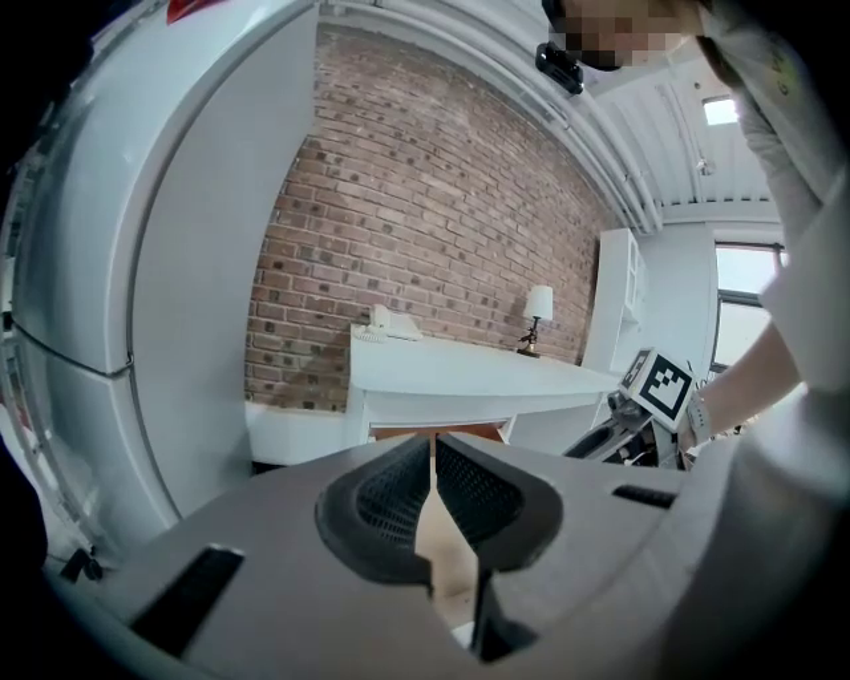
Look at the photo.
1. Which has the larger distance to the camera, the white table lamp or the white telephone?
I think the white table lamp.
